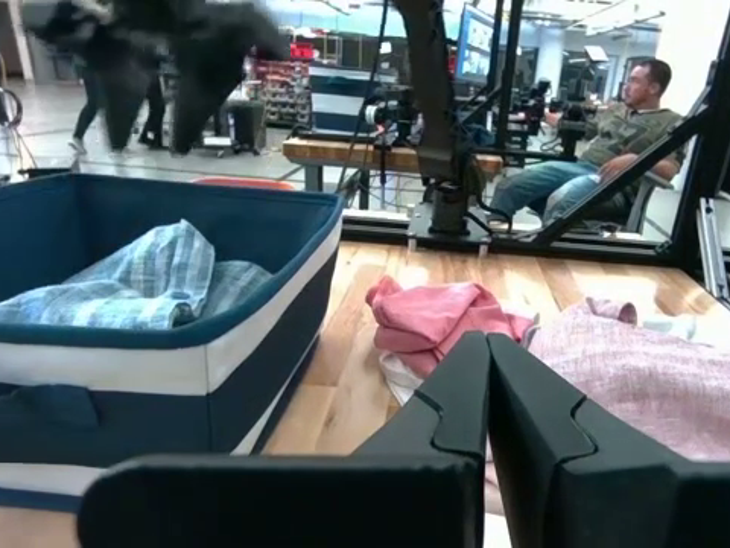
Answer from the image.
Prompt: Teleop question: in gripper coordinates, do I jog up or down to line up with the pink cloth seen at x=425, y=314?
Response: down

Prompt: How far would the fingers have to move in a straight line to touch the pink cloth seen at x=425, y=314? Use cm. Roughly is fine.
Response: 32

